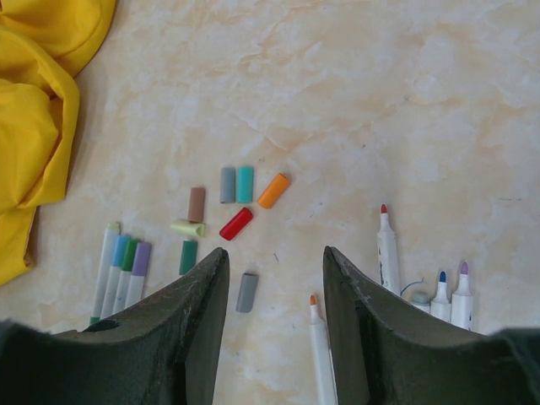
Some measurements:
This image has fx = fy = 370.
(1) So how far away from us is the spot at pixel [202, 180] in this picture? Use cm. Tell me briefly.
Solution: The depth of the spot at pixel [202, 180] is 33.8 centimetres.
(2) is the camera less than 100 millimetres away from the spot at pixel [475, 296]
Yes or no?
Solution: No
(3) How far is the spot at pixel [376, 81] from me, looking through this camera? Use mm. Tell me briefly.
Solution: The camera is separated from the spot at pixel [376, 81] by 278 millimetres.
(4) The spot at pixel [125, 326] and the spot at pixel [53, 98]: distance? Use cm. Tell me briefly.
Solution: Straight-line distance, the spot at pixel [125, 326] to the spot at pixel [53, 98]: 43.3 centimetres.
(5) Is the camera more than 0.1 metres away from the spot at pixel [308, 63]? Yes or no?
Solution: Yes
